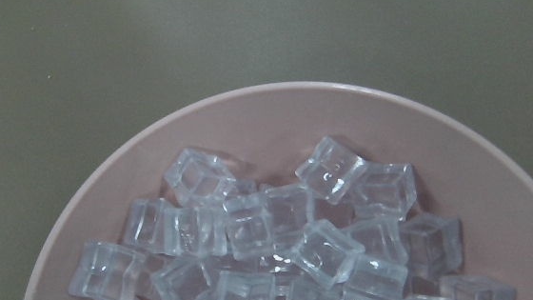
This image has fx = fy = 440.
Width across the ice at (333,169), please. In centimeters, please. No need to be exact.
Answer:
The ice at (333,169): about 2 cm.
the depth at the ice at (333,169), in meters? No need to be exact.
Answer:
Its depth is about 0.20 m.
